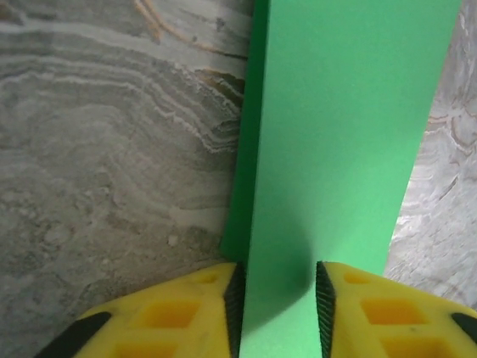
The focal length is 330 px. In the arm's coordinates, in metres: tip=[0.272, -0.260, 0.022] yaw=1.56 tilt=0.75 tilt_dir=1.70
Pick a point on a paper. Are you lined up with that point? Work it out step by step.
Paper: pixel (348, 103)
Going straight down, the gripper lands at: (276, 277)
Offset right in the image ~ 0.028 m
Offset up in the image ~ 0.045 m
Image right, in the arm's axes = (cos(yaw), sin(yaw)) = (cos(1.56), sin(1.56)) = (0.011, 1.000)
Image up, in the arm's axes = (-sin(yaw), cos(yaw)) = (-1.000, 0.011)
Move = offset right * image right + offset up * image up = 0.028 * (0.011, 1.000) + 0.045 * (-1.000, 0.011) = (-0.045, 0.028) m
Target = tip + move = (0.272, -0.260) + (-0.045, 0.028) = (0.227, -0.232) m
Distance to move = sqrt((-0.045)**2 + 0.028**2) = 0.053 m
Lined up (within 0.02 m)? 0.053 >= 0.02, so no
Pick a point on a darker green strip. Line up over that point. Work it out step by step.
Darker green strip: pixel (239, 197)
Going straight down, the gripper lands at: (276, 277)
Offset right in the image ~ -0.007 m
Offset up in the image ~ 0.026 m
Image right, in the arm's axes = (cos(yaw), sin(yaw)) = (cos(1.56), sin(1.56)) = (0.011, 1.000)
Image up, in the arm's axes = (-sin(yaw), cos(yaw)) = (-1.000, 0.011)
Move = offset right * image right + offset up * image up = -0.007 * (0.011, 1.000) + 0.026 * (-1.000, 0.011) = (-0.026, -0.007) m
Target = tip + move = (0.272, -0.260) + (-0.026, -0.007) = (0.246, -0.267) m
Distance to move = sqrt((-0.026)**2 + (-0.007)**2) = 0.027 m
Lined up before the move (within 0.02 m)? 0.027 >= 0.02, so no
